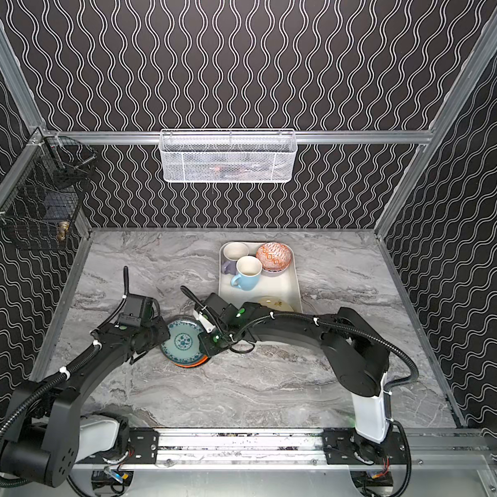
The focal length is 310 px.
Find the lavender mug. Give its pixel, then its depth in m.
(229, 268), 1.057 m
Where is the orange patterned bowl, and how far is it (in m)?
(273, 256), 1.086 m
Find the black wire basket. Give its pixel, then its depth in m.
(37, 210), 0.948 m
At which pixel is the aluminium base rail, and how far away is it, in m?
(201, 450), 0.765 m
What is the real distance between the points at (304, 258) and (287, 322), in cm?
59.3
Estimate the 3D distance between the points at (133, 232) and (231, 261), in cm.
44.3
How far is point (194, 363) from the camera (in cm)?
86.8
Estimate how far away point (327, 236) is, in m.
1.206
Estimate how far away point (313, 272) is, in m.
1.100
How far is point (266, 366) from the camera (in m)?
0.890
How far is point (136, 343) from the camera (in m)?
0.655
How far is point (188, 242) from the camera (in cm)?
118.6
